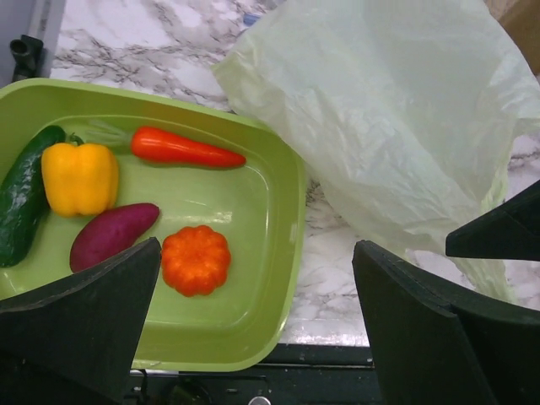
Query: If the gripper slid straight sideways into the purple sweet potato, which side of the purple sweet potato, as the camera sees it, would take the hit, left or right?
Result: Right
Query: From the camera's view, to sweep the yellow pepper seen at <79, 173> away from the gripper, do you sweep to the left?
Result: Yes
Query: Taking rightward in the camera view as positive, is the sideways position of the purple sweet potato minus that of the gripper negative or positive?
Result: Negative
